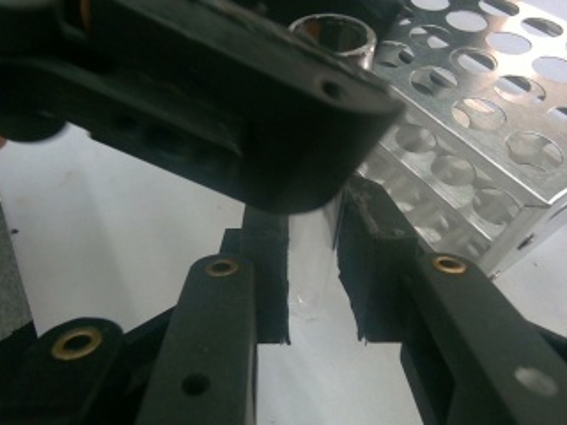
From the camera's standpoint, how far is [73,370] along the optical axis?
2.08 inches

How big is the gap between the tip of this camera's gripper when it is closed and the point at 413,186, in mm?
77

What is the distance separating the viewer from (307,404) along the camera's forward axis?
0.499 feet

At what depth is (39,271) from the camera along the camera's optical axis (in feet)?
0.624

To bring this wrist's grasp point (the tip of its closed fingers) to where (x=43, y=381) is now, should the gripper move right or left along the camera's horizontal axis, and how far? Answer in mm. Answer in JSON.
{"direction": "left", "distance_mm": 41}

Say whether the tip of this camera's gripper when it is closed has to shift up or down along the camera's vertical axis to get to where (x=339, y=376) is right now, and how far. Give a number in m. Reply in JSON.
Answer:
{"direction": "down", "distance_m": 0.061}

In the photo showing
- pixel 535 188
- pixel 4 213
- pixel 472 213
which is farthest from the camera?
pixel 4 213

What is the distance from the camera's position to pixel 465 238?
156mm

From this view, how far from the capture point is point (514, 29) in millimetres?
174

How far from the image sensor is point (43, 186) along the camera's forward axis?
22.2cm

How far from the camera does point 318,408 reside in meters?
0.151

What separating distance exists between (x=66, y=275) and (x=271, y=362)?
11.0 cm

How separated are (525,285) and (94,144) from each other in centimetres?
25.2

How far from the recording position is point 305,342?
16.7 cm

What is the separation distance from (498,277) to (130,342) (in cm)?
17.4

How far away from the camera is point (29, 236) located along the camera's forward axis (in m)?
0.203

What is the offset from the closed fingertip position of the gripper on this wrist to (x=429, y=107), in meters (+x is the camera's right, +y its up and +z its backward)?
(0.046, 0.046, -0.033)

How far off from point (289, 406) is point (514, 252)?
0.110 meters

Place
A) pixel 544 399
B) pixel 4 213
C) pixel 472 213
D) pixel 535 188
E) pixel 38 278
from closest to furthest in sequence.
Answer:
pixel 544 399, pixel 535 188, pixel 472 213, pixel 38 278, pixel 4 213

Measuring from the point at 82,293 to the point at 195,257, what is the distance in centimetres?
5.5

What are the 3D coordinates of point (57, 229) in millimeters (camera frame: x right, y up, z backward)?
(-120, -9, -205)

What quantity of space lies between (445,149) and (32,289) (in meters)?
0.196

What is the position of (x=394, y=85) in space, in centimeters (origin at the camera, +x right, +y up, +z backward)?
(4.4, 5.0, -15.3)

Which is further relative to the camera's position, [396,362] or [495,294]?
[396,362]

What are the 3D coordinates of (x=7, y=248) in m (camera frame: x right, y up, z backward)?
(-0.708, -0.093, -0.985)

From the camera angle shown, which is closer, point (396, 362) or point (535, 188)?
point (535, 188)

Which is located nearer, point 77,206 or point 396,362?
point 396,362
